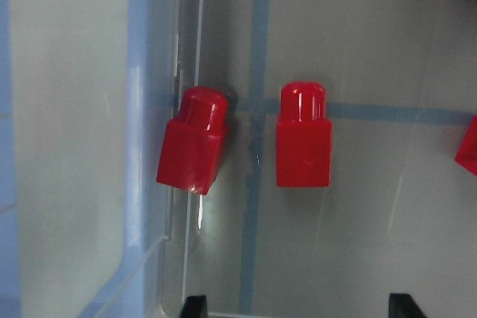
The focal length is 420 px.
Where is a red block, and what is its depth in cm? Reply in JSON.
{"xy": [195, 133], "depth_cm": 23.4}
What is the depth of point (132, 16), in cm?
19.6
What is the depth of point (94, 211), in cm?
17.7
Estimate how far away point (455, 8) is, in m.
0.247
